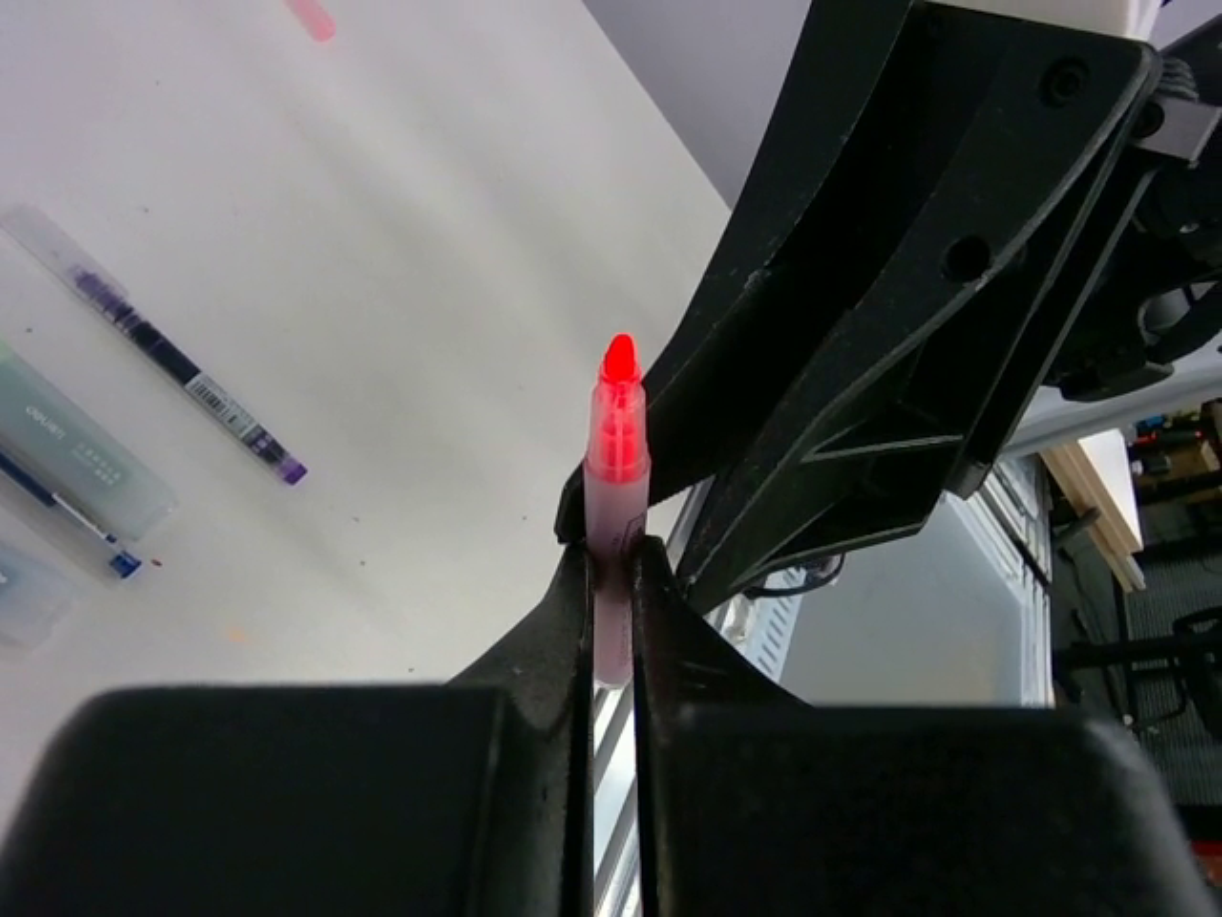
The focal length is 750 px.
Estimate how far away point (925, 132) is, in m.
0.145
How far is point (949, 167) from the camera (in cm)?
13.1
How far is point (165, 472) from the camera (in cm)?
29.0
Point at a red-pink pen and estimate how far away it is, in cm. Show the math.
Pixel: (617, 453)
Edge pixels: (585, 511), (646, 511)
Size in pixels = 646 − 585 = 61 px
Real size ≈ 1.1 cm
Distance = focal length × real size / size in pixels = 750 × 1.1 / 61 = 13.5 cm
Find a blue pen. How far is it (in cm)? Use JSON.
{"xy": [125, 564], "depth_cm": 26.8}
